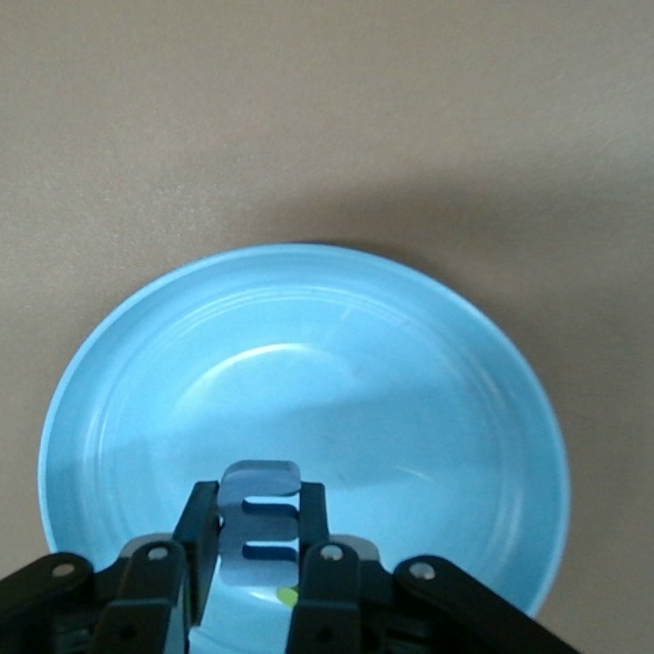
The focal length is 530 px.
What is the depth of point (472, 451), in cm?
20.7
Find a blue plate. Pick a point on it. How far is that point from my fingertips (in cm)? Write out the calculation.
Where the fingertips would meet: at (257, 532), depth ≈ 16.4 cm
Blue plate: at (330, 360), depth ≈ 20.7 cm
Forward = object depth − fingertip depth = 20.7 − 16.4 = 4.3 cm
Right of the fingertips ≈ 2.6 cm
Down from the fingertips ≈ -5.1 cm
Distance = √(forward² + right² + down²) = √(4.3² + 2.6² + (-5.1)²) = 7.2 cm
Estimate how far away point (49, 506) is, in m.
0.206
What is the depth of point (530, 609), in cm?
19.6
